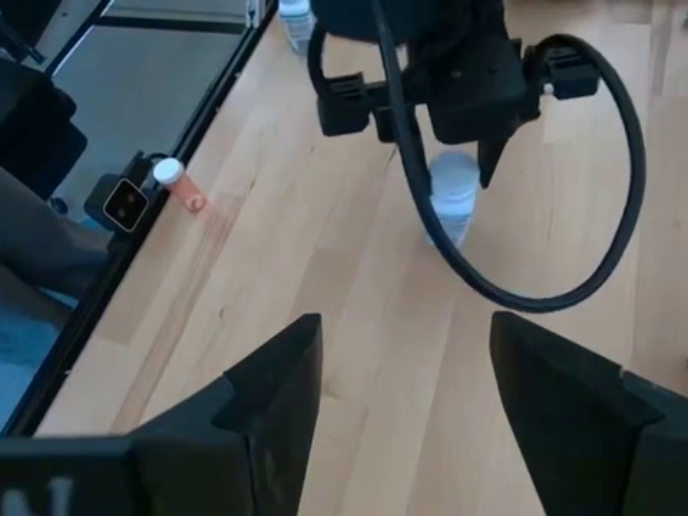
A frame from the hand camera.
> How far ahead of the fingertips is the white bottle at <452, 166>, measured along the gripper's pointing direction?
26.7 centimetres.
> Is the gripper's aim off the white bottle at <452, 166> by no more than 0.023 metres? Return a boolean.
False
